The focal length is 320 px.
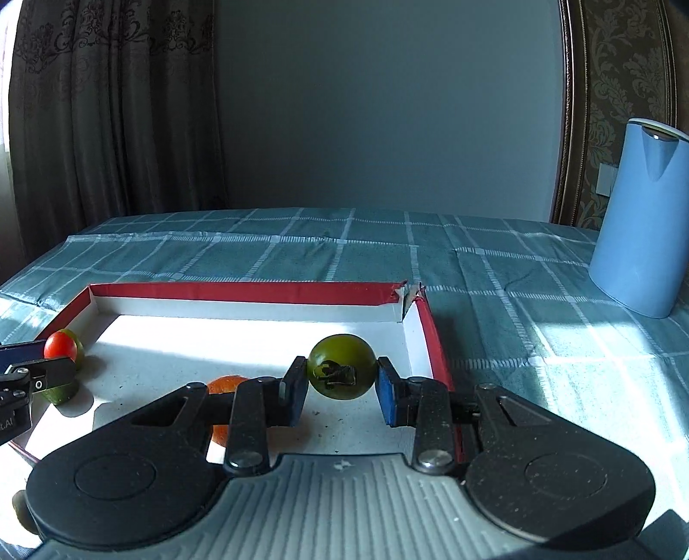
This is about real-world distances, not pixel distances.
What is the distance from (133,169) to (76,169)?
210 mm

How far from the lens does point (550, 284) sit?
0.320m

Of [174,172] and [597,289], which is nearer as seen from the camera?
[597,289]

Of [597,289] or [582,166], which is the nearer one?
[597,289]

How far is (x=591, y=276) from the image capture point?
337mm

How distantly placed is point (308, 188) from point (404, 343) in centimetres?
99.3

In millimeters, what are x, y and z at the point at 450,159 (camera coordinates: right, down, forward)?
(339, -396, 903)

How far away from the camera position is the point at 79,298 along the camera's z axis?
9.54 inches

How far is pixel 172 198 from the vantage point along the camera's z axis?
104.8cm

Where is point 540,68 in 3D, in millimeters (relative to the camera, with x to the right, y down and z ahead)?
(578, -634, 638)

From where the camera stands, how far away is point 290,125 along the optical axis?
1041mm

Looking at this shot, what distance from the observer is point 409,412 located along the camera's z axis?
3.62 inches

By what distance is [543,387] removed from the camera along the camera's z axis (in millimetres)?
190

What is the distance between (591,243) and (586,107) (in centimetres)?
45.8

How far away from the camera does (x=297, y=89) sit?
968 millimetres

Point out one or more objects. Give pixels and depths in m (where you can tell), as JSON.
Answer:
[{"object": "dark green tomato", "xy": [342, 366], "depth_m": 0.127}, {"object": "teal checked tablecloth", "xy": [301, 245], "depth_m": 0.408}, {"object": "tall blue kettle", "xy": [641, 215]}]

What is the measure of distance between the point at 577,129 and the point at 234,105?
1181 mm

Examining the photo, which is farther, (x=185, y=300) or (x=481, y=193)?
(x=481, y=193)
